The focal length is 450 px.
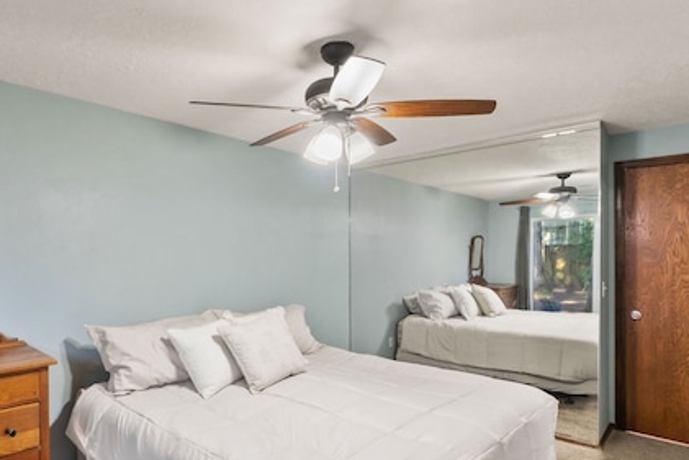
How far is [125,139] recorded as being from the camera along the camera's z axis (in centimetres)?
275

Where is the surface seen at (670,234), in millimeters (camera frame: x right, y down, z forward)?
(2290, 66, 3617)

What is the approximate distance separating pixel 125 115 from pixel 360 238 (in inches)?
95.9

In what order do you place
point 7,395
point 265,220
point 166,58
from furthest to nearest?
point 265,220 > point 166,58 > point 7,395

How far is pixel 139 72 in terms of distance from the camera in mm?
2264

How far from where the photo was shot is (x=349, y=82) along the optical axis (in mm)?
1898

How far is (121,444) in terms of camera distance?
1843mm

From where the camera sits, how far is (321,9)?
1.81m

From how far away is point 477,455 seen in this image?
1.70m

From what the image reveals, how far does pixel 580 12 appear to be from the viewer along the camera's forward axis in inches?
78.4

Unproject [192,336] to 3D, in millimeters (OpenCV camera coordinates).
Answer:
(-861, 596, 2357)

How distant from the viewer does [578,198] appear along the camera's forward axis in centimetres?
356

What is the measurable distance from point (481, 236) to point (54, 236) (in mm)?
3258

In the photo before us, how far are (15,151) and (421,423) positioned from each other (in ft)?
8.15

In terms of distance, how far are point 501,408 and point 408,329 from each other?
2.13 meters

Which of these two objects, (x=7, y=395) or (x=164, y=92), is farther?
(x=164, y=92)

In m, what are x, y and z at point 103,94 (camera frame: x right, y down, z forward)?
(-1.40, -0.78, 2.50)

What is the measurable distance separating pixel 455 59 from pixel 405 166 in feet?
6.64

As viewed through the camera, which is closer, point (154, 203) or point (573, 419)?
point (154, 203)

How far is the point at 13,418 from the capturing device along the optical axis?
170 cm

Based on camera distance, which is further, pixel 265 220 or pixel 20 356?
pixel 265 220

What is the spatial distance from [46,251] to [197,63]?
1.34 m

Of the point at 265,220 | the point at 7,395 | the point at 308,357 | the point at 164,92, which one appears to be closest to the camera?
the point at 7,395
